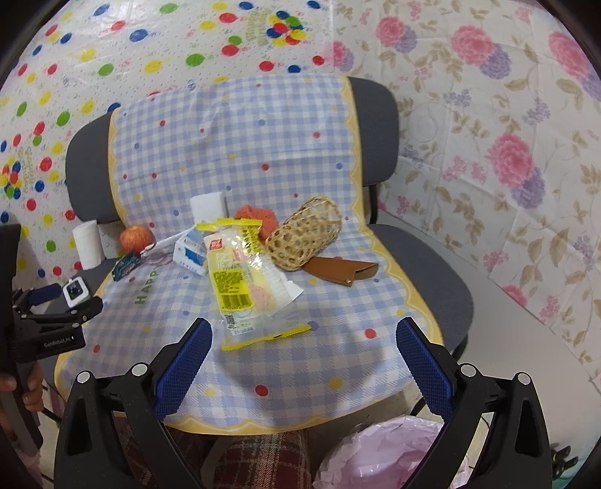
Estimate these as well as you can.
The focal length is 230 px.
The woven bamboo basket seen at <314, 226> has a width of 71 mm.
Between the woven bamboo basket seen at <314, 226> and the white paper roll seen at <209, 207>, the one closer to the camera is the woven bamboo basket.
